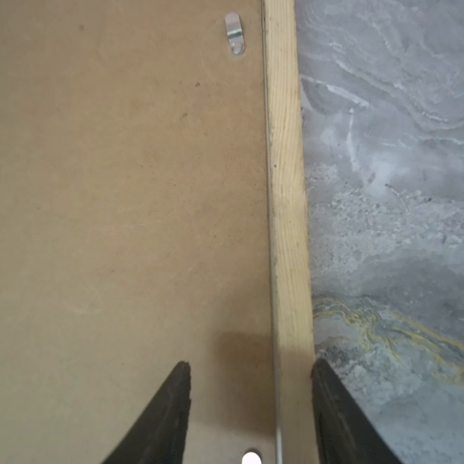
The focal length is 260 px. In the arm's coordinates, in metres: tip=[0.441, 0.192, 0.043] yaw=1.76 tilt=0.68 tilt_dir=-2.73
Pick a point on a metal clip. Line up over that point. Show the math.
Metal clip: pixel (233, 21)
Spot straight below the gripper: (253, 362)
Offset right in the image ~ -0.007 m
Offset up in the image ~ 0.154 m
Image right, in the arm's axes = (cos(yaw), sin(yaw)) = (cos(1.76), sin(1.76)) = (-0.188, 0.982)
Image up, in the arm's axes = (-sin(yaw), cos(yaw)) = (-0.982, -0.188)
Move = offset right * image right + offset up * image up = -0.007 * (-0.188, 0.982) + 0.154 * (-0.982, -0.188) = (-0.150, -0.036) m
New position = tip + move = (0.441, 0.192) + (-0.150, -0.036) = (0.291, 0.156) m
Distance to move = sqrt((-0.150)**2 + (-0.036)**2) = 0.154 m
Lined up before moving (within 0.02 m)? 0.154 >= 0.02, so no
